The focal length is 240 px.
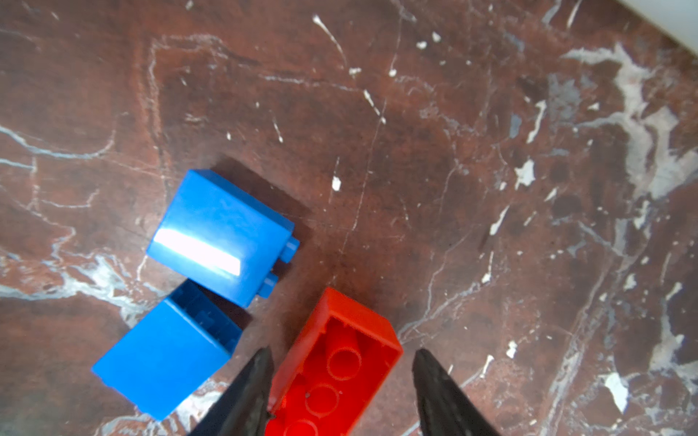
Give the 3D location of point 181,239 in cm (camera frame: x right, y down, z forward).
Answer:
(-5.3, 0.7, 8.3)

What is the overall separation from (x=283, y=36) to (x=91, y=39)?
0.065 meters

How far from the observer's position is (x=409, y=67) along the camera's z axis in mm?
95

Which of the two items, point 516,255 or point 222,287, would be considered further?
point 516,255

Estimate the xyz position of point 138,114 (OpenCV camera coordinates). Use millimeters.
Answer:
(-73, -35, 89)

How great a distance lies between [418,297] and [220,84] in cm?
11.5

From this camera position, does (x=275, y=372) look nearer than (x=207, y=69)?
No

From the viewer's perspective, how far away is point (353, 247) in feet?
0.347

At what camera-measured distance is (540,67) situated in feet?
0.328

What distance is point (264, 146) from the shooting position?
3.74 inches

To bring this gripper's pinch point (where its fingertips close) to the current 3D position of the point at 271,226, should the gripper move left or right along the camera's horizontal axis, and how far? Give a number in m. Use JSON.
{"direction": "left", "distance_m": 0.023}

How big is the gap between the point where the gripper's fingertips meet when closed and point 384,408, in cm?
5.2

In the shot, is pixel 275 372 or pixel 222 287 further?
pixel 275 372

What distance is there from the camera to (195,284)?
0.333 ft

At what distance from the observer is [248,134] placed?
94mm

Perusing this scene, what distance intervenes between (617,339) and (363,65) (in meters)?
0.182

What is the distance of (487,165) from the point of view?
0.105m

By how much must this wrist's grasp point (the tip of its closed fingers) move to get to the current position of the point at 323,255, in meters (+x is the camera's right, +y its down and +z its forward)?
(-0.006, -0.036, 0.011)

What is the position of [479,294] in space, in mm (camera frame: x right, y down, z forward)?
(66, 33, 116)

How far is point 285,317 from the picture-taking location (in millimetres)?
108

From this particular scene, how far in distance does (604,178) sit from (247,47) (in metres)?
0.161

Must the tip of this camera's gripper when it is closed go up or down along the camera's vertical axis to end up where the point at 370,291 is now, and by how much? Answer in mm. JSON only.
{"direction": "up", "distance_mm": 20}

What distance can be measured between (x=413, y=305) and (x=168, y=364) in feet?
0.329

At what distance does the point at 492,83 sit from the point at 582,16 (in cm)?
4.2

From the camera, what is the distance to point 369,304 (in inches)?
4.37
